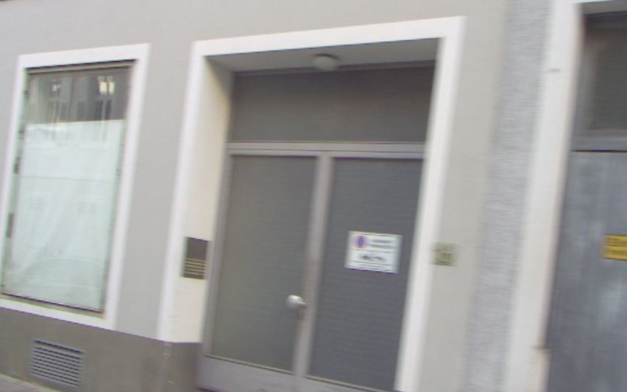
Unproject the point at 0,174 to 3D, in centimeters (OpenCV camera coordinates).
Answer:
(-347, -22, 805)

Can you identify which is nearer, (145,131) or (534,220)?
(534,220)

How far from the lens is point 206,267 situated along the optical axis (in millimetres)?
6723

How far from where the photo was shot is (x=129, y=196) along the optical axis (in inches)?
272

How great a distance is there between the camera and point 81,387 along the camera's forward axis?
6809 millimetres

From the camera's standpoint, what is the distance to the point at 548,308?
4808 mm

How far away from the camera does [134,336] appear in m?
6.53

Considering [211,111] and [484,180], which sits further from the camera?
[211,111]

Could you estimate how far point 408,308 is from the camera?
564 centimetres

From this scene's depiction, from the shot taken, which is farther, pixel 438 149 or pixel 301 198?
pixel 301 198

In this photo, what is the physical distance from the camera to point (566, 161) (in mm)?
4921

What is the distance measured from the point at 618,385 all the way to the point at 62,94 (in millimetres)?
6627

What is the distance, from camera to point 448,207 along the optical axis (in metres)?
5.07

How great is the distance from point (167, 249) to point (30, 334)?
2044 millimetres

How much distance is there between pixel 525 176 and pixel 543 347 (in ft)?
3.71

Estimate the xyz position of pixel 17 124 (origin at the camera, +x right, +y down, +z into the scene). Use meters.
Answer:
(-3.24, -0.73, 8.02)

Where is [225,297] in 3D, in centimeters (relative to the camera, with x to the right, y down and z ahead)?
(-86, 95, 683)

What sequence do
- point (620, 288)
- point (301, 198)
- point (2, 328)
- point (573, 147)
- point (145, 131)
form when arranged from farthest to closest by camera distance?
point (2, 328) → point (145, 131) → point (301, 198) → point (573, 147) → point (620, 288)

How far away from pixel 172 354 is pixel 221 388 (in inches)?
21.8

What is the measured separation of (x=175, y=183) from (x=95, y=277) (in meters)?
1.35

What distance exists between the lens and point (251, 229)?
6.85 m

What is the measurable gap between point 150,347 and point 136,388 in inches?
15.6

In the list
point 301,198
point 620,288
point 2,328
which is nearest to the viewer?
point 620,288
